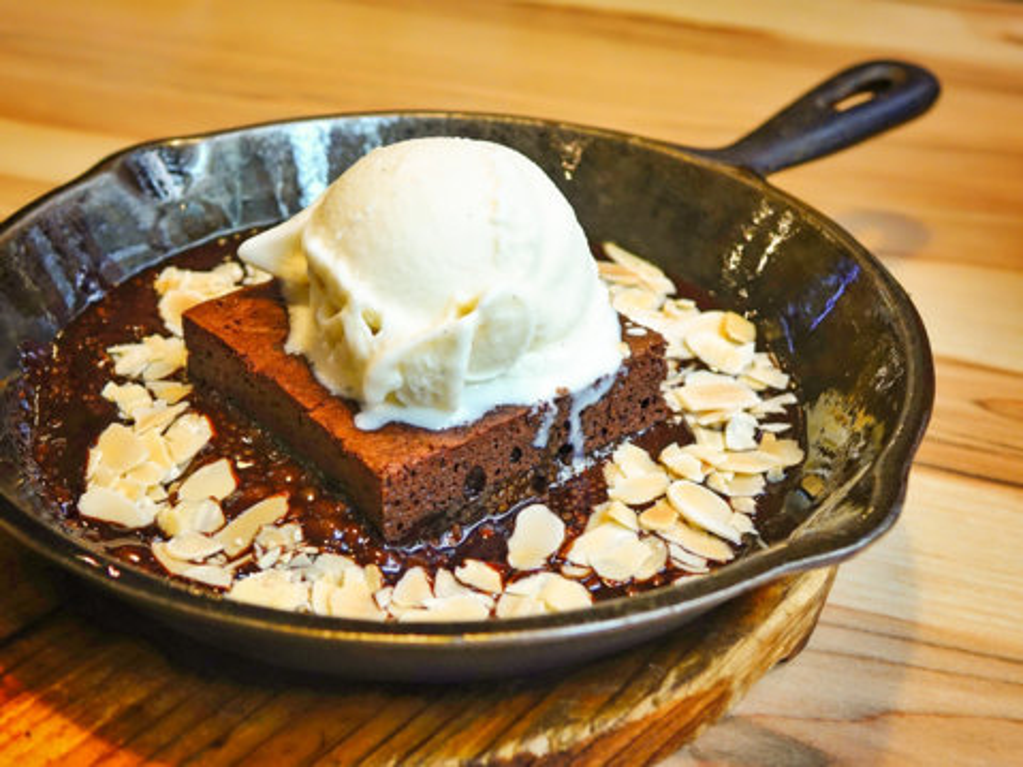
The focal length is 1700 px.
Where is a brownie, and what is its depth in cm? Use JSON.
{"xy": [398, 449], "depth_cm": 34.4}
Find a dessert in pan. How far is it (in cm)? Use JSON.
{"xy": [417, 407], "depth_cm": 35.0}
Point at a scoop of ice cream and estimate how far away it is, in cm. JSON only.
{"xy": [441, 287], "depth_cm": 35.0}
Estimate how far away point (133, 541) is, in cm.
34.1
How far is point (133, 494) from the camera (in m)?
0.35
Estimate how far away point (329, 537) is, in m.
0.34
